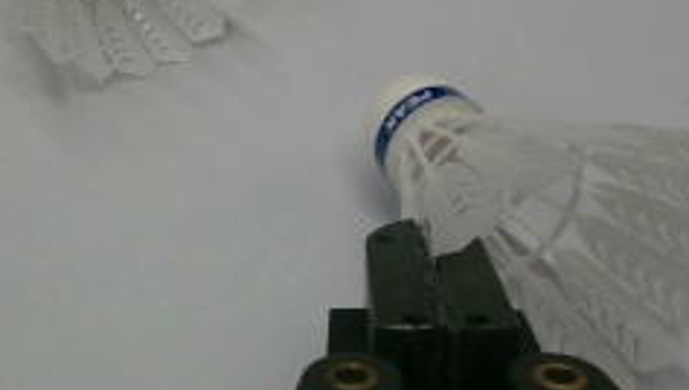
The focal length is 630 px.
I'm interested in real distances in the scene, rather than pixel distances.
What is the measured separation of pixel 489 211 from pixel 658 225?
2.8cm

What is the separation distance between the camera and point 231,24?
7.61 inches

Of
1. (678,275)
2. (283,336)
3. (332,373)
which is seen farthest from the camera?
(283,336)

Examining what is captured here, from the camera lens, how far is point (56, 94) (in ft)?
0.571

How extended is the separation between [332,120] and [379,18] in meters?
0.045

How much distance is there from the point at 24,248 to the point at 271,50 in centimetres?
8.5

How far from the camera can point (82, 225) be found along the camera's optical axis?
5.77 inches

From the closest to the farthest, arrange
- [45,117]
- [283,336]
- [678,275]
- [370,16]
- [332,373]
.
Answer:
[332,373]
[678,275]
[283,336]
[45,117]
[370,16]

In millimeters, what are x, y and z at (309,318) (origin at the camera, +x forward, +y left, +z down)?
(131, 7, 26)

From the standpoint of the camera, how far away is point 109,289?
0.136m

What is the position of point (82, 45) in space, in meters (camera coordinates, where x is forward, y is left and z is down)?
(0.185, 0.074, -0.042)

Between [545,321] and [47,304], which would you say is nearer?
[545,321]

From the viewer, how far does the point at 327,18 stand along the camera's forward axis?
0.195m

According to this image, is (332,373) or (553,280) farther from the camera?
(553,280)

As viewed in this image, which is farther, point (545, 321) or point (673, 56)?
point (673, 56)

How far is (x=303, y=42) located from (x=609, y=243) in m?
0.116

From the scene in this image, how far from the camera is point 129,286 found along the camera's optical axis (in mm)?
136

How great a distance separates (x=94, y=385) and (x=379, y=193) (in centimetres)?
7.4

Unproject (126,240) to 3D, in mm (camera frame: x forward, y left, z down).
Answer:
(144, 49, 10)

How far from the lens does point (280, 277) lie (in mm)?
137

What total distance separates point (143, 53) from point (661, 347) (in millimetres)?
152

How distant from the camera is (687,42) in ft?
0.617

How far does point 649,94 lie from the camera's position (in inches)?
6.84
